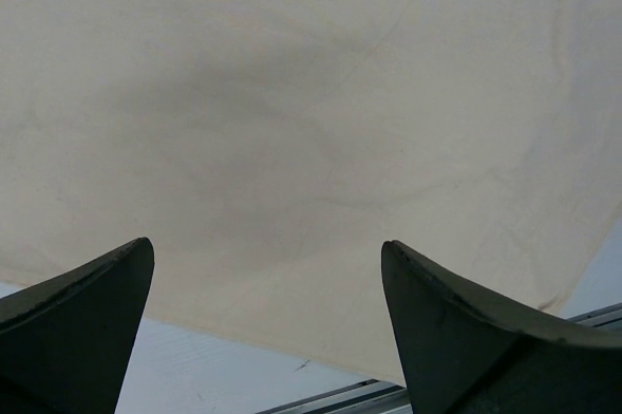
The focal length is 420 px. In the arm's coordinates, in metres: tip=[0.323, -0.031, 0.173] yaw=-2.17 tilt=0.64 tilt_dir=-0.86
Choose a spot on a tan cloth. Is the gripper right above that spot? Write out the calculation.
Tan cloth: at (270, 110)
Going straight down, the gripper lands at: (236, 166)
Error right in the image ≈ 0.024 m
Error up in the image ≈ 0.039 m
Image right, in the arm's axes = (cos(yaw), sin(yaw)) = (cos(-2.17), sin(-2.17)) = (-0.564, -0.826)
Image up, in the arm's axes = (-sin(yaw), cos(yaw)) = (0.826, -0.564)
Move = error right * image right + error up * image up = 0.024 * (-0.564, -0.826) + 0.039 * (0.826, -0.564) = (0.019, -0.042) m
New position = tip + move = (0.323, -0.031) + (0.019, -0.042) = (0.342, -0.073) m
Distance to move = sqrt(0.019^2 + (-0.042)^2) = 0.046 m
Lined up (within 0.02 m)? 0.046 >= 0.02, so no
